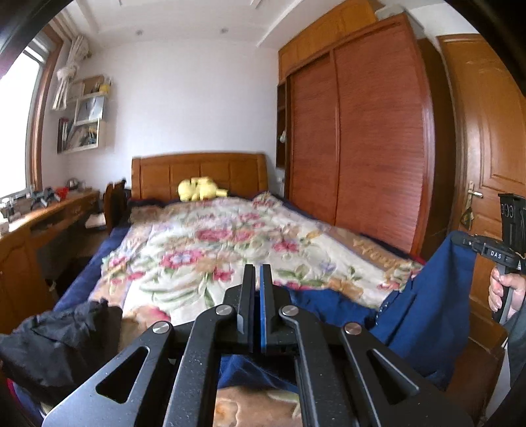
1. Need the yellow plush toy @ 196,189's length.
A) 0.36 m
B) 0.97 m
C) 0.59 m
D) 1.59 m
A)
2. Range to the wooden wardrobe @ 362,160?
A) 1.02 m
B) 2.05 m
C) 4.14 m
A)
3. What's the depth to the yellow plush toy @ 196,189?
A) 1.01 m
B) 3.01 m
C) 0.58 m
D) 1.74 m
D)
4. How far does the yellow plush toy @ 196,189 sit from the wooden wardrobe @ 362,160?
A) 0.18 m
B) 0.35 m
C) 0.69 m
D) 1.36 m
D)
